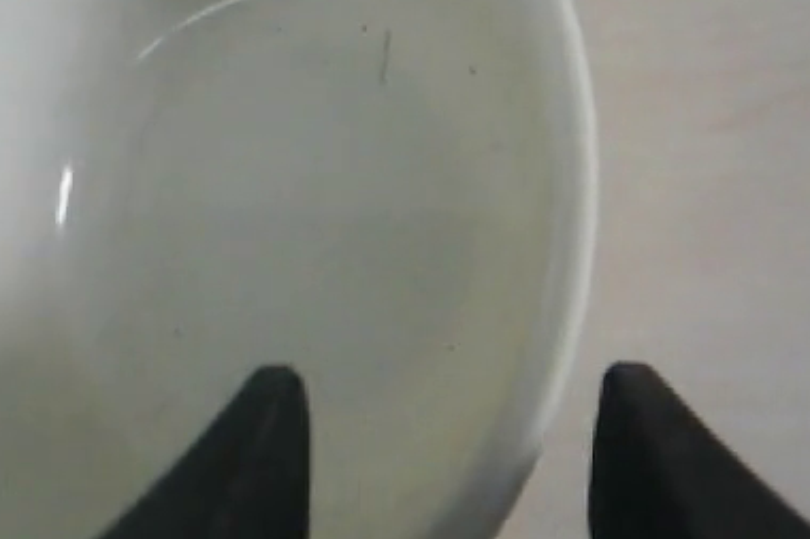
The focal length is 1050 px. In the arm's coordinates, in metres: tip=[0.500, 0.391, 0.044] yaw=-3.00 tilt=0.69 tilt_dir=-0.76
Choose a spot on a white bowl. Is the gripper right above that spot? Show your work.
White bowl: pixel (192, 84)
Spot straight below the gripper: (567, 422)
Error right in the picture ≈ -0.064 m
Error up in the picture ≈ 0.055 m
Picture right, in the arm's axes = (cos(yaw), sin(yaw)) = (cos(-3.00), sin(-3.00)) = (-0.990, -0.141)
Picture up, in the arm's axes = (-sin(yaw), cos(yaw)) = (0.141, -0.990)
Move = error right · picture right + error up · picture up = -0.064 · (-0.990, -0.141) + 0.055 · (0.141, -0.990) = (0.071, -0.045) m
New position = tip + move = (0.500, 0.391) + (0.071, -0.045) = (0.571, 0.346) m
Length of the move = √(0.071² + (-0.045)²) = 0.084 m
Lined up (within 0.02 m)? 0.084 ≥ 0.02, so no
